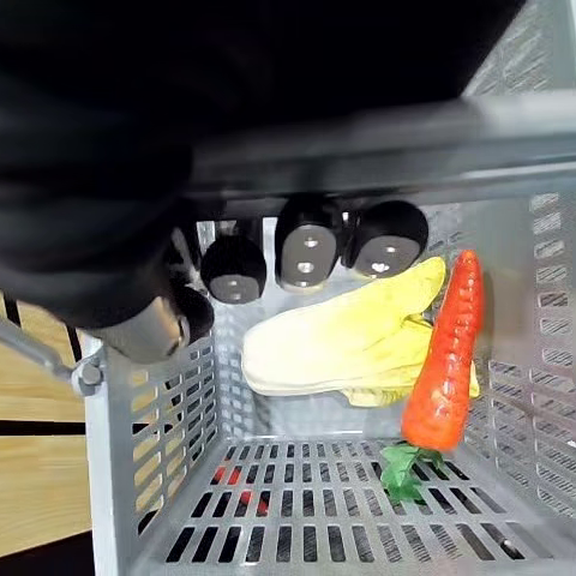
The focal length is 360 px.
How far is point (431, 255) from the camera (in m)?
0.293
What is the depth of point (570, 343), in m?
0.179
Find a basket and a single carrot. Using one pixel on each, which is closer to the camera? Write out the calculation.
Basket: pixel (151, 420), depth ≈ 21.8 cm
Single carrot: pixel (444, 360), depth ≈ 25.9 cm
Comparison: 21.8 < 25.9
Closer to the camera: basket
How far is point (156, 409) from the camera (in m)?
0.223
